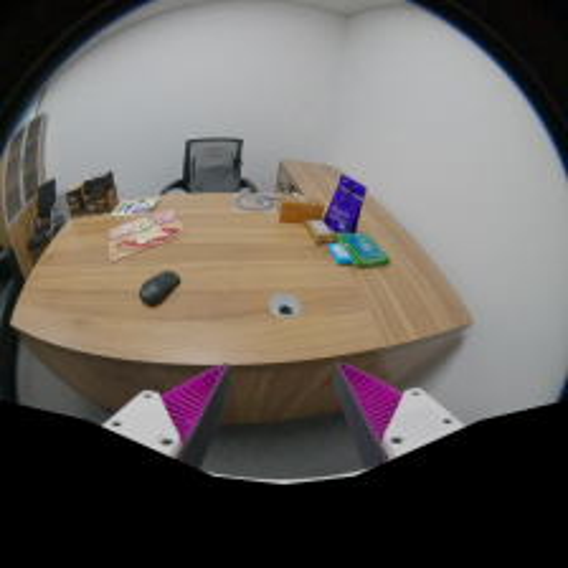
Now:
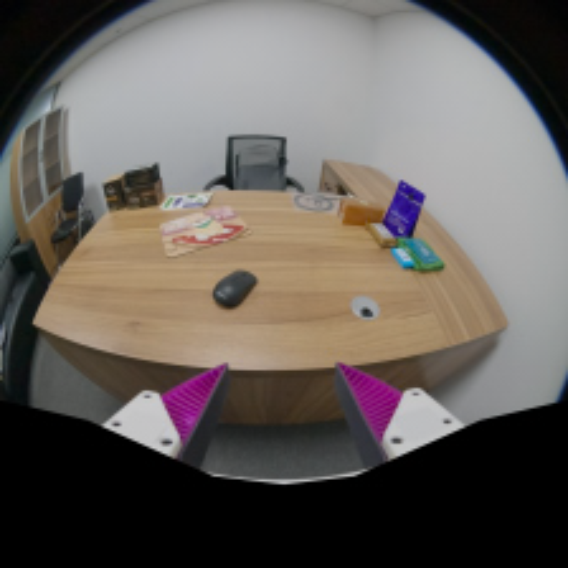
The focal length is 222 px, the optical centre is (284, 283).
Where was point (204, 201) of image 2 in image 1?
[150, 206]
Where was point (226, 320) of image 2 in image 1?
[148, 317]
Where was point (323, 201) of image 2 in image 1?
[265, 201]
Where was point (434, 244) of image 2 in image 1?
[383, 239]
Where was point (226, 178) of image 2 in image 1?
[184, 181]
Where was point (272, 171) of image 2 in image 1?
[226, 173]
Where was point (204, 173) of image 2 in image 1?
[164, 177]
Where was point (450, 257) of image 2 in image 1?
[400, 252]
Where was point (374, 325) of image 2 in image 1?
[292, 323]
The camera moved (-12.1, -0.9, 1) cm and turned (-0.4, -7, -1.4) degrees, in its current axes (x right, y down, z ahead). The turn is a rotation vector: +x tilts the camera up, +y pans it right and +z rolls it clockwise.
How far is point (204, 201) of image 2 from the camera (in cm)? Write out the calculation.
Same point in image 1: (150, 206)
Lens distortion: too large to triangulate
Depth ≈ 76.2 cm
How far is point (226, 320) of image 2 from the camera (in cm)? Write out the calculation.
Same point in image 1: (148, 317)
Lens distortion: too large to triangulate
Depth ≈ 41.6 cm
